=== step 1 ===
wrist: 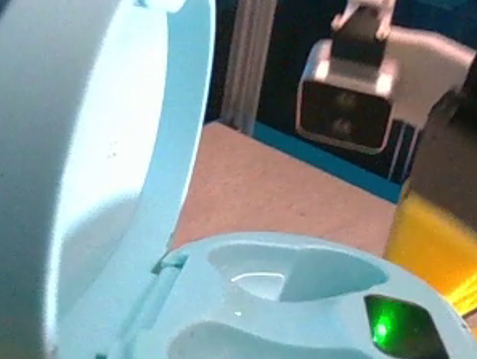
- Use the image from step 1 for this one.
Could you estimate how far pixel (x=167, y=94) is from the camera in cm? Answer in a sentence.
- Measured from the camera, pixel (x=167, y=94) is 9.0 centimeters away.
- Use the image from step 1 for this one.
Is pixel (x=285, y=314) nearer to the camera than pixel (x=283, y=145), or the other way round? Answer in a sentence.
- Out of pixel (x=283, y=145) and pixel (x=285, y=314), closest to the camera is pixel (x=285, y=314).
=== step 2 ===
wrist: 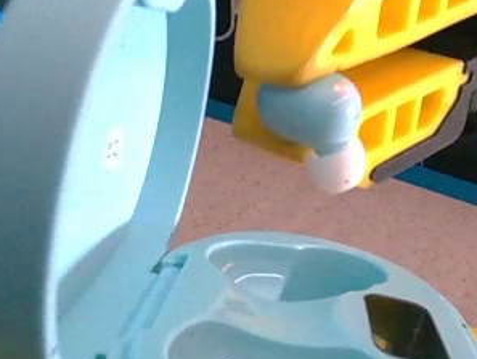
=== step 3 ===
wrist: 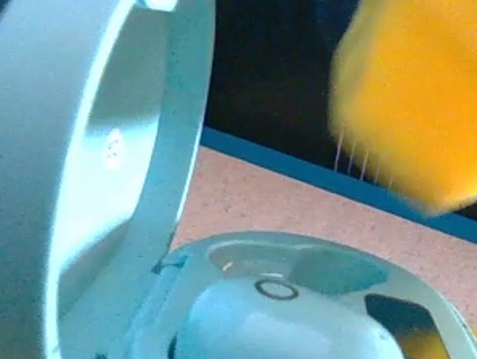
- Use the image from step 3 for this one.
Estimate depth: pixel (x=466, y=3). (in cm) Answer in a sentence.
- The depth of pixel (x=466, y=3) is 7.0 centimeters.
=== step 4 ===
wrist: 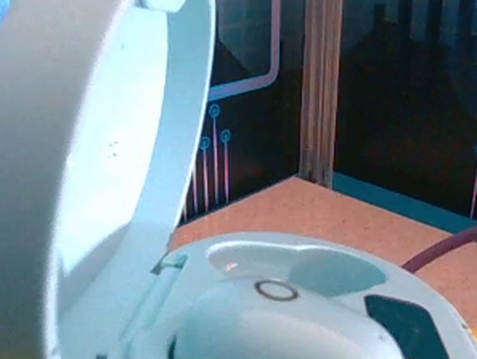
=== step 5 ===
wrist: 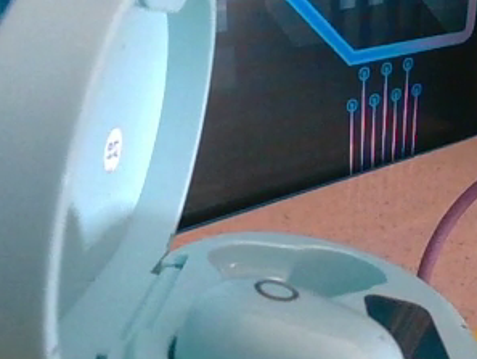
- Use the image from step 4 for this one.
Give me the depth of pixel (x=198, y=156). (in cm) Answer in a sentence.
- The distance between the lens and pixel (x=198, y=156) is 81.0 centimeters.
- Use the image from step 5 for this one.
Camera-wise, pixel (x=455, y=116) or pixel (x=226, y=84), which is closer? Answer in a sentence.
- Measured from the camera, the closer of pixel (x=455, y=116) and pixel (x=226, y=84) is pixel (x=226, y=84).
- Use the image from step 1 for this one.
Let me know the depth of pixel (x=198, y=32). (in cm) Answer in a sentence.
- From the lens, pixel (x=198, y=32) is about 8.2 centimeters away.
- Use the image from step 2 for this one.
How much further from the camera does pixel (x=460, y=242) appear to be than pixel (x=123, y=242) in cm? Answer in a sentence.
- Subtracting the depth of pixel (x=123, y=242) from that of pixel (x=460, y=242) gives 52.5 centimeters.
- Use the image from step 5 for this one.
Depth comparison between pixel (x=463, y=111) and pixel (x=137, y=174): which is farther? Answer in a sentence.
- Of pixel (x=463, y=111) and pixel (x=137, y=174), the more remote from the camera is pixel (x=463, y=111).
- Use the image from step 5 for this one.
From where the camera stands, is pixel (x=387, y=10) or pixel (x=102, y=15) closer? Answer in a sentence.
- Of pixel (x=387, y=10) and pixel (x=102, y=15), the camera is closer to pixel (x=102, y=15).
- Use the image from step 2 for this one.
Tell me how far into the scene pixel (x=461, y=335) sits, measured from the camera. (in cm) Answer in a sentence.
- From where the picture was taken, pixel (x=461, y=335) is about 6.9 centimeters away.
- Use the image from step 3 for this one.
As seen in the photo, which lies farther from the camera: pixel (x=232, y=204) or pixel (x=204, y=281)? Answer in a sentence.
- Of pixel (x=232, y=204) and pixel (x=204, y=281), the more distant from the viewpoint is pixel (x=232, y=204).
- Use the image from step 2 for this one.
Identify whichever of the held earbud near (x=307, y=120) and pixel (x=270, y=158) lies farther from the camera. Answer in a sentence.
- Comparing pixel (x=270, y=158) and the held earbud near (x=307, y=120), the more distant object is pixel (x=270, y=158).
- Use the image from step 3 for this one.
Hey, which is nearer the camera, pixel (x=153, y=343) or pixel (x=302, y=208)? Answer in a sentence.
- Of pixel (x=302, y=208) and pixel (x=153, y=343), the one nearer the lens is pixel (x=153, y=343).
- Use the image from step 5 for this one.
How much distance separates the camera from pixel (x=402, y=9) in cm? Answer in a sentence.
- Pixel (x=402, y=9) appears at a camera distance of 75.8 centimeters.
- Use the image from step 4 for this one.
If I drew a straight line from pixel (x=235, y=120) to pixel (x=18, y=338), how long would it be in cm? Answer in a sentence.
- The direct distance between pixel (x=235, y=120) and pixel (x=18, y=338) works out to 79.1 centimeters.
